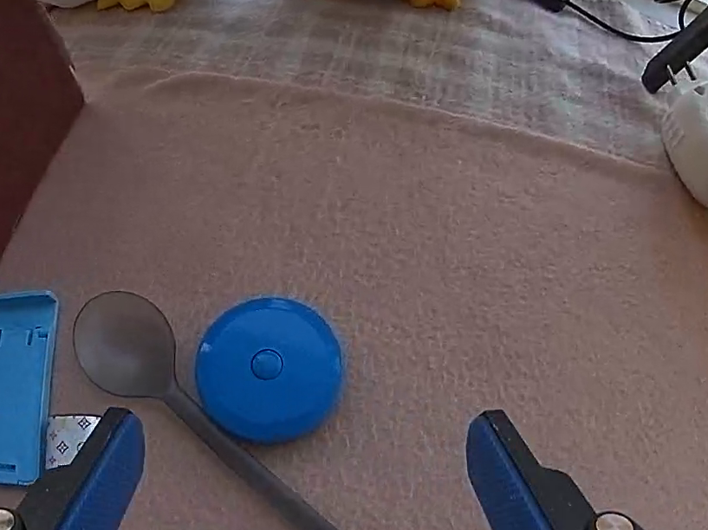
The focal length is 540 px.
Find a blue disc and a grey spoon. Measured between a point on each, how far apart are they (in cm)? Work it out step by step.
Blue disc: pixel (269, 364), depth ~ 17.5 cm
Grey spoon: pixel (125, 340), depth ~ 18.8 cm
Gap in the image plane ~ 5.5 cm
Depth gap = 18.8 - 17.5 = 1.3 cm
Total distance = sqrt(gap in the image plane**2 + depth gap**2) = sqrt(5.5**2 + 1.3**2) = 5.7 cm
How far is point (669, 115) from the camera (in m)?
0.203
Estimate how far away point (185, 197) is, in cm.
22.3
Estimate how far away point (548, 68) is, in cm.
24.8
